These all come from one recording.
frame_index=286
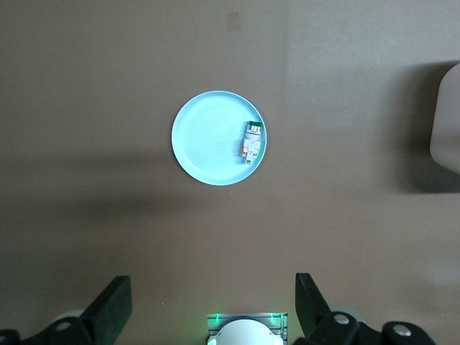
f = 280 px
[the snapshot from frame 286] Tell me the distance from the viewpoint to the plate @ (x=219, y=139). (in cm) ~55.6 centimeters.
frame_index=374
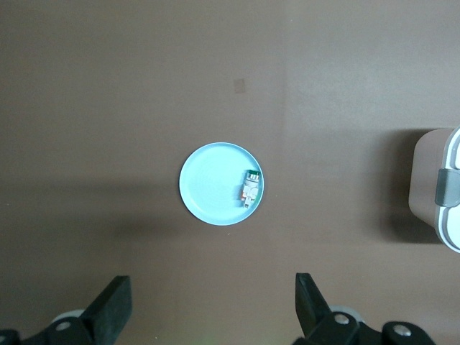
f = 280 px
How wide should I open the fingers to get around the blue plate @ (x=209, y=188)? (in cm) ~18.8 centimeters.
